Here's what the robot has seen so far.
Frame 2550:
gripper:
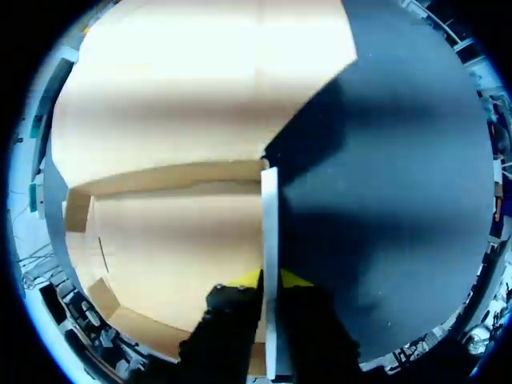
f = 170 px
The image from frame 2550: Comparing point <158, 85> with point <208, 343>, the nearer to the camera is point <208, 343>.
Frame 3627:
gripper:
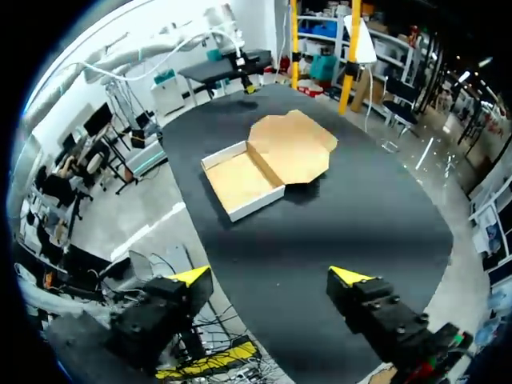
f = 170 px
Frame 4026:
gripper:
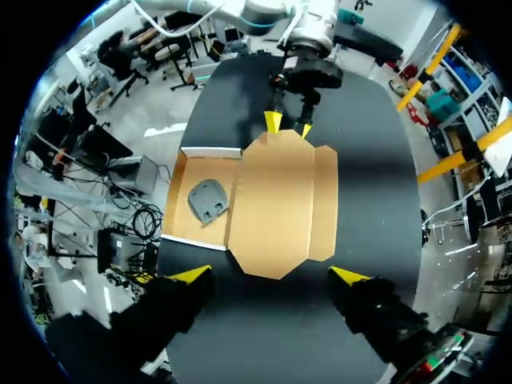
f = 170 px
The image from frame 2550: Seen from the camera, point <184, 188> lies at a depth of ten centimetres.
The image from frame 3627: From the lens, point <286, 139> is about forty-two centimetres away.
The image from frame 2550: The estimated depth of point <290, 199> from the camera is ten centimetres.
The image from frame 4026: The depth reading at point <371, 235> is thirty-four centimetres.
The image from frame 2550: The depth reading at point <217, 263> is eleven centimetres.
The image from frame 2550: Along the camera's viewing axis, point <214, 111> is nine centimetres out.
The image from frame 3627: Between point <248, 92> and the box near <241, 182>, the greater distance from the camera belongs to point <248, 92>.
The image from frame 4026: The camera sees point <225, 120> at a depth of thirty-nine centimetres.
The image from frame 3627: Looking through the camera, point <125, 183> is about one hundred forty-four centimetres away.
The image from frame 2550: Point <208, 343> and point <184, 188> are nine centimetres apart.
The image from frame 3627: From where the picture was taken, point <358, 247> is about thirty-five centimetres away.
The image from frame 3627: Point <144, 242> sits one hundred twelve centimetres from the camera.
